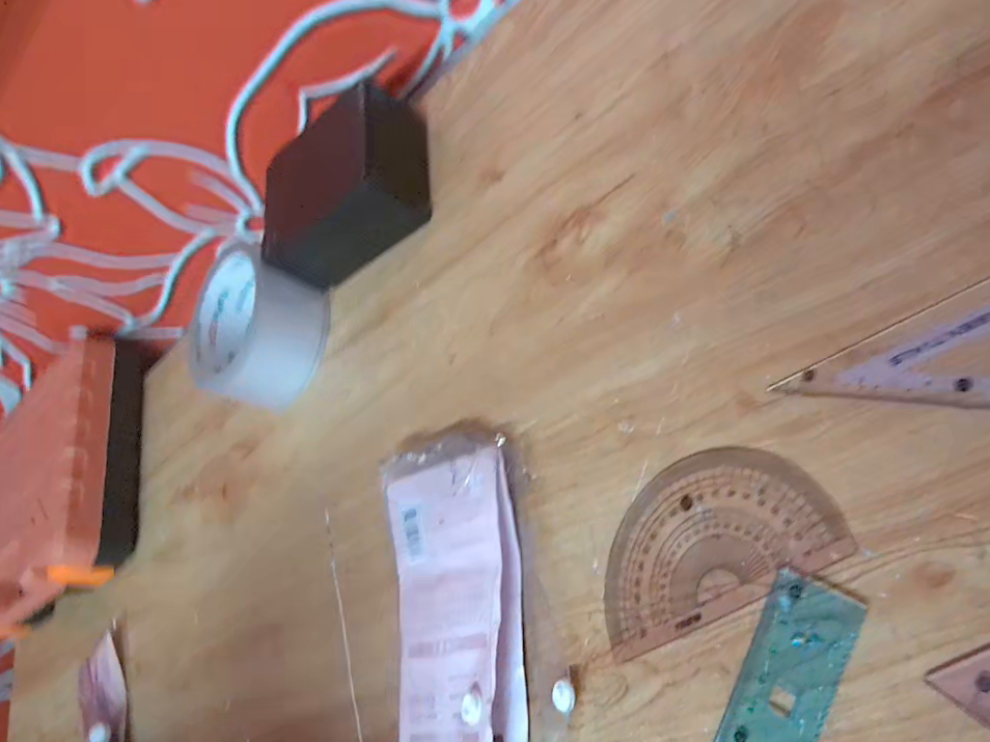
The distance from the blue ruler at x=807, y=631 to the brownish half-round protractor at x=732, y=515 is 5 cm.
The length of the brownish half-round protractor at x=732, y=515 is about 9 cm.
A grasp on the brownish half-round protractor at x=732, y=515 requires a jaw opening of about 6 cm.
Along the camera's viewing axis, the brownish half-round protractor at x=732, y=515 is 26 cm out.
